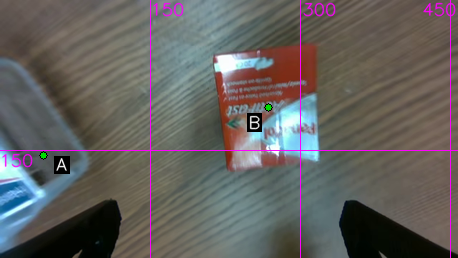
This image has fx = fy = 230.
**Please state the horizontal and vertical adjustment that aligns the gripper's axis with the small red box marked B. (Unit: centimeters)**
right: 2.9 centimetres, then up: 1.6 centimetres

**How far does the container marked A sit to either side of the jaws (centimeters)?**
left: 13.8 centimetres

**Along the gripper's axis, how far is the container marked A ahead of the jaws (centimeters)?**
around 7.5 centimetres

